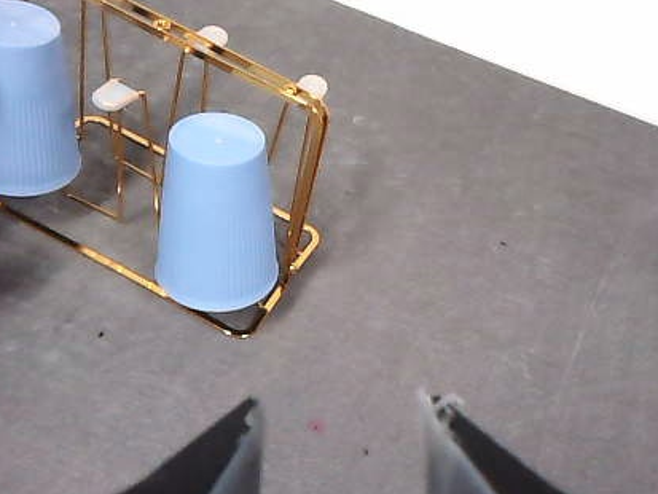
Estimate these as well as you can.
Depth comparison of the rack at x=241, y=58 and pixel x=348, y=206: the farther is pixel x=348, y=206.
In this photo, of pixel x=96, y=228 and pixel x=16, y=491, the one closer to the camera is pixel x=16, y=491.
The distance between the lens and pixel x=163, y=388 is 0.472 m.
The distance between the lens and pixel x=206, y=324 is 0.512 m.
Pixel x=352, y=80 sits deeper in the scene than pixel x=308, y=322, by 0.211 m.
